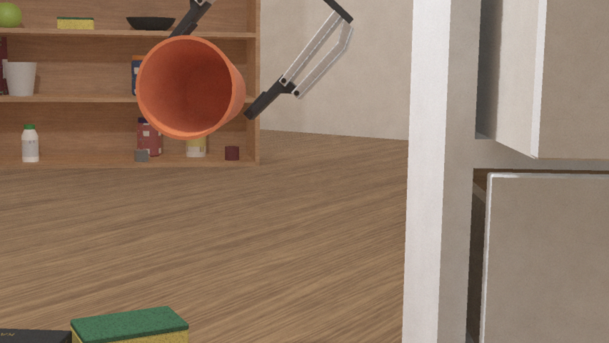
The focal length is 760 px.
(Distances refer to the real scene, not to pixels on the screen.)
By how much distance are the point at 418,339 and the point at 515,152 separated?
16.1cm

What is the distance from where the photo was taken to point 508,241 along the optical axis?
1.322 ft

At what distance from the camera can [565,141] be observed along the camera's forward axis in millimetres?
311

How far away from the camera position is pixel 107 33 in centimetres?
208.8

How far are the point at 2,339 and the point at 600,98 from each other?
0.63 metres

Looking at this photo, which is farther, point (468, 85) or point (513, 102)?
point (468, 85)

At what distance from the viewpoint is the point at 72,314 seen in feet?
2.96

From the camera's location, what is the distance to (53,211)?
4.984ft

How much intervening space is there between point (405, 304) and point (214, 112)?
248 mm

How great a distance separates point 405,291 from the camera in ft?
1.95

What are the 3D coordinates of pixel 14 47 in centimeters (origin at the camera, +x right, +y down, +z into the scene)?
(-86.1, -36.8, 225.8)

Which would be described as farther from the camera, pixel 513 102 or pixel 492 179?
pixel 492 179

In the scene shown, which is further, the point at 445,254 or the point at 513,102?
the point at 445,254

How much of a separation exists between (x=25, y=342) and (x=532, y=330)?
51.5 cm

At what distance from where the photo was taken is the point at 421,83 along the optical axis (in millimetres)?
518

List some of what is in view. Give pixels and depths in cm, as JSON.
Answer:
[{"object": "sponge", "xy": [131, 332], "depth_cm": 75.5}, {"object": "cup", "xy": [188, 88], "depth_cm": 70.1}]

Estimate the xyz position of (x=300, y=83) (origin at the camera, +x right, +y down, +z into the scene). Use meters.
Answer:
(-0.003, -0.073, 0.634)

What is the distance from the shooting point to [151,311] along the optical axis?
2.686 feet
